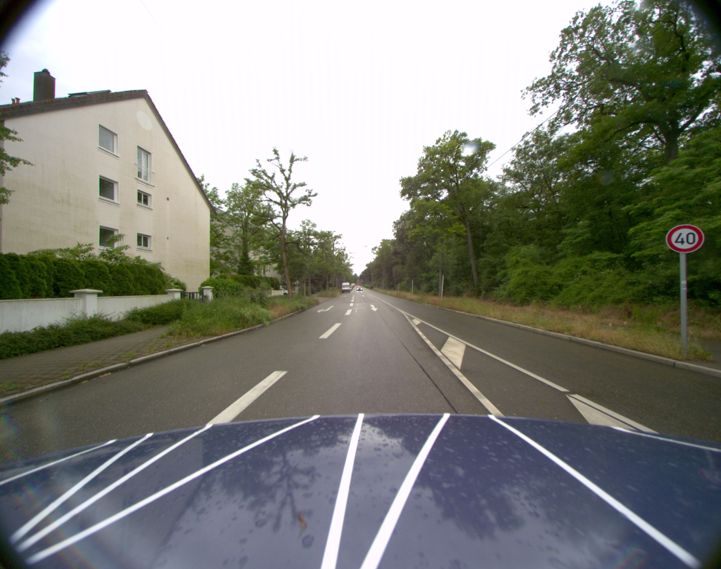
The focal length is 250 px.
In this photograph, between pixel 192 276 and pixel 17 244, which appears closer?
pixel 17 244

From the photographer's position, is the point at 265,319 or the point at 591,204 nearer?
the point at 265,319

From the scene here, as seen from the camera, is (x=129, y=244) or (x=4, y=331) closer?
(x=4, y=331)

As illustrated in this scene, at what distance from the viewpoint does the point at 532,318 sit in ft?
32.3

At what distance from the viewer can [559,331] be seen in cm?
798

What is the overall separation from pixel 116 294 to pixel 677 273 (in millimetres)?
20722

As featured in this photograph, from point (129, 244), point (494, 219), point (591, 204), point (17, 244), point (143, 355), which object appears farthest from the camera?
point (494, 219)

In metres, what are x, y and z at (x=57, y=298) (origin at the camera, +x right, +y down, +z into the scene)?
(-9.27, 0.34, 7.72)

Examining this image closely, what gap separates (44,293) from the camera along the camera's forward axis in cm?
731

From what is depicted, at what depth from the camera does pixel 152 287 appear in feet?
35.4

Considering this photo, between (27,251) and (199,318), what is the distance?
9327mm

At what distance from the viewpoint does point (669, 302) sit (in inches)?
414

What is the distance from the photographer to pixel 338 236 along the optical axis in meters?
46.6

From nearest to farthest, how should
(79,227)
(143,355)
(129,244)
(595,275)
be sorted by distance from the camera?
(143,355)
(79,227)
(595,275)
(129,244)

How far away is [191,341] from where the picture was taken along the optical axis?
7390 millimetres

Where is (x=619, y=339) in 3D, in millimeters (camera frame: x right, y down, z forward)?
(6369, 1292, 6249)

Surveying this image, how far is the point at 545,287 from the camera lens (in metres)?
16.6

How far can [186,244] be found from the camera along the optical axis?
19.0m

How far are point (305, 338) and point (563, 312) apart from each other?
14.3 m

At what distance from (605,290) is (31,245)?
26.4 m

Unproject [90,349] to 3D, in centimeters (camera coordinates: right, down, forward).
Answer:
(-726, 167, 677)

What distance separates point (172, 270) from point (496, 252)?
2913cm

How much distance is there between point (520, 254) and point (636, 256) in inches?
350
